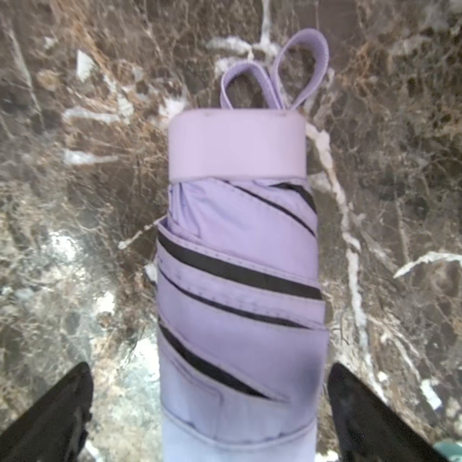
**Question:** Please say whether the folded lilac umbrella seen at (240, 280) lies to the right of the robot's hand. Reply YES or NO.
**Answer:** YES

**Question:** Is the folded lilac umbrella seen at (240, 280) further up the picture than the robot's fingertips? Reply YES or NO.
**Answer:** YES

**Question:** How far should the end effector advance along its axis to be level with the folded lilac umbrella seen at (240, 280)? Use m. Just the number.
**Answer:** 0.009

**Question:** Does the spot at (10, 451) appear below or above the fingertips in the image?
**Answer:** below

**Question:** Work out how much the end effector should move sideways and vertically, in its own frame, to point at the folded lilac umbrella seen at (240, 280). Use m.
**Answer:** 0.010 to the right; 0.034 up

